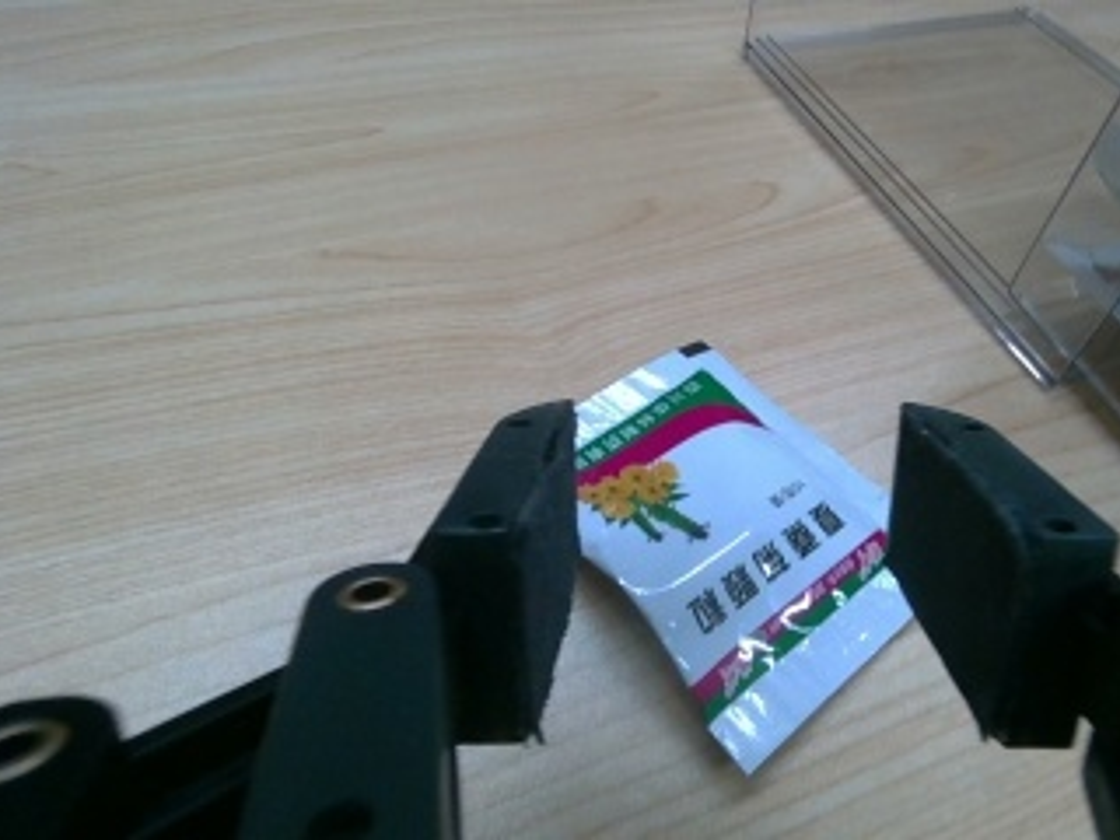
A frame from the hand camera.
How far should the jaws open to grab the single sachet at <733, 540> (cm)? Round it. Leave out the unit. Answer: 8
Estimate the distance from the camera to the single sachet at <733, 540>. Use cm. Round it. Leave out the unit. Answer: 15
